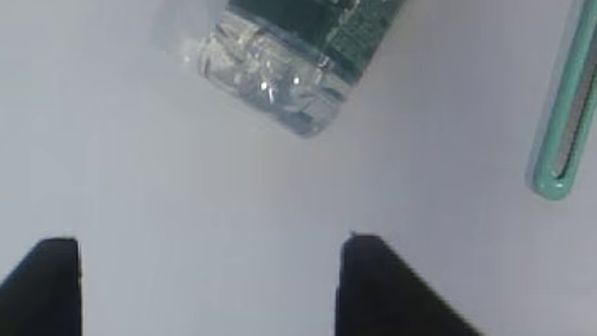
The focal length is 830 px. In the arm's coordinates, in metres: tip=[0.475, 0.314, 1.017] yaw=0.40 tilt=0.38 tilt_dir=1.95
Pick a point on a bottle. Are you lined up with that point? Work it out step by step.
Bottle: at (312, 11)
Where the gripper would land: (196, 156)
Offset right in the image ~ 0.041 m
Offset up in the image ~ 0.059 m
Image right, in the arm's axes = (cos(yaw), sin(yaw)) = (cos(0.40), sin(0.40)) = (0.921, 0.389)
Image up, in the arm's axes = (-sin(yaw), cos(yaw)) = (-0.389, 0.921)
Move = offset right * image right + offset up * image up = 0.041 * (0.921, 0.389) + 0.059 * (-0.389, 0.921) = (0.015, 0.070) m
New position = tip + move = (0.475, 0.314) + (0.015, 0.070) = (0.490, 0.384) m
Distance to move = sqrt(0.015**2 + 0.070**2) = 0.072 m
Lined up (within 0.02 m)? 0.072 >= 0.02, so no
